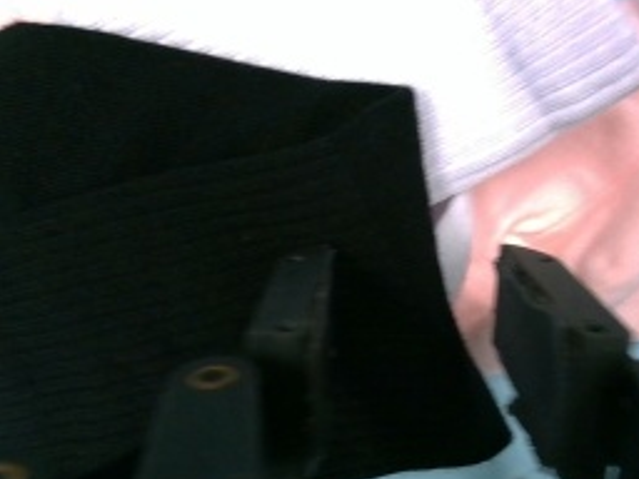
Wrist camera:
Q1. what depth is the black sock near (91,240) at
A1. Approx. 10.8 cm.

Q2. how far apart the white sock near (338,31) and the point at (76,66)
A2. Approx. 5.2 cm.

Q3. how far between the black sock near (91,240) and the point at (103,358)
A3. Approx. 2.3 cm.

